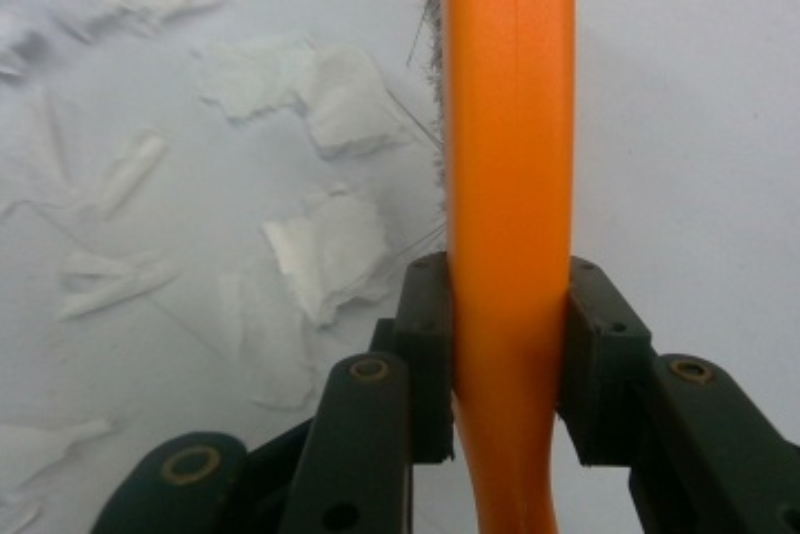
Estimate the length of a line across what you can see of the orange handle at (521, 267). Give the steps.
True size: about 2.1 cm
Opposite edges: (452, 267), (567, 267)
Apparent size = 567 - 452 = 115 px
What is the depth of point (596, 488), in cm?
18.4
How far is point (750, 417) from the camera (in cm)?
6.1
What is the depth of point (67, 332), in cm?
17.7
